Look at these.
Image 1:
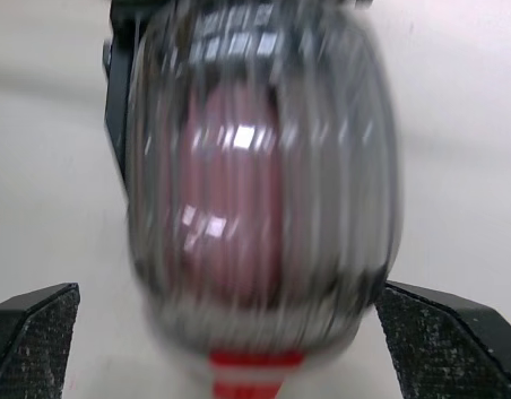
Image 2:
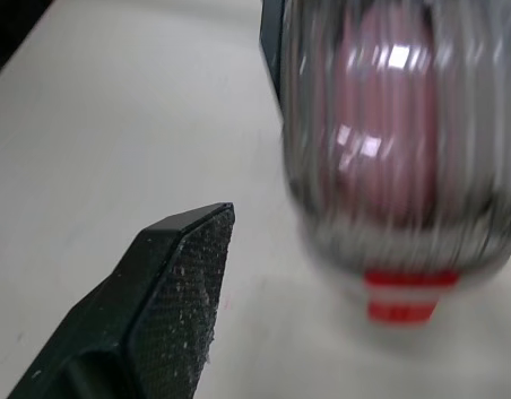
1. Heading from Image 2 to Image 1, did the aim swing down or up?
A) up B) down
A) up
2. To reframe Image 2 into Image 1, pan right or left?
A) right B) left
A) right
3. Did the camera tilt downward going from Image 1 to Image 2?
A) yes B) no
A) yes
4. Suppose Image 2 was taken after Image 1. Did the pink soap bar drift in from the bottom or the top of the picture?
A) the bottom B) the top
A) the bottom
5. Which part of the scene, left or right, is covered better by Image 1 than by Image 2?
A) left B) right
B) right
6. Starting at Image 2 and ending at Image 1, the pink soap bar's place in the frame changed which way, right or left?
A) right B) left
B) left
